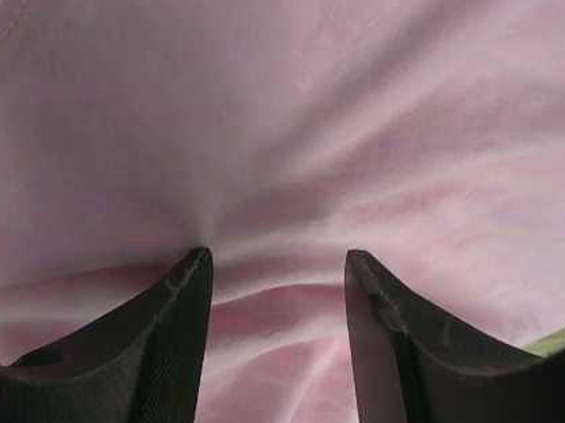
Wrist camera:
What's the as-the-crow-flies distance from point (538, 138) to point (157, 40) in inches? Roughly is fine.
Around 6 in
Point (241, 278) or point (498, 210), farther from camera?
Point (498, 210)
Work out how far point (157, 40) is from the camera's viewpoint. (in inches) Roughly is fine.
Around 4 in
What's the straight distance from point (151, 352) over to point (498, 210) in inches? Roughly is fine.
Around 6 in
